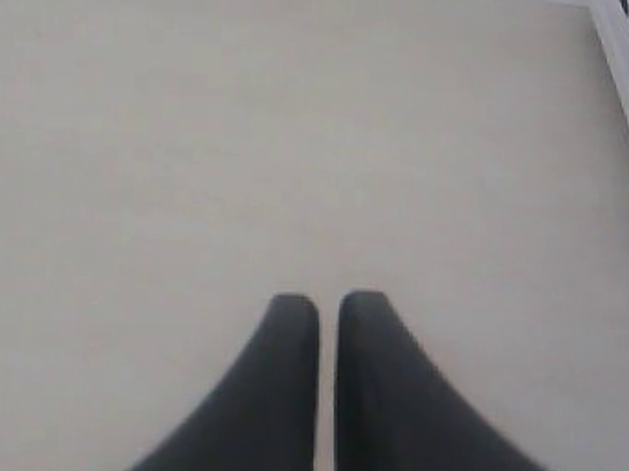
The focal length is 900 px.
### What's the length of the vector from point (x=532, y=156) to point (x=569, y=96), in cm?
8.3cm

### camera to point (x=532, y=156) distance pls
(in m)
0.495m

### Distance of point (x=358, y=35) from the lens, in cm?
59.7cm

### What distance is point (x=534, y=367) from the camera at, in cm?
37.0cm

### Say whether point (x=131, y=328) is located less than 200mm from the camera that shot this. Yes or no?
No

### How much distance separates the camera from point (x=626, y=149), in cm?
51.1cm

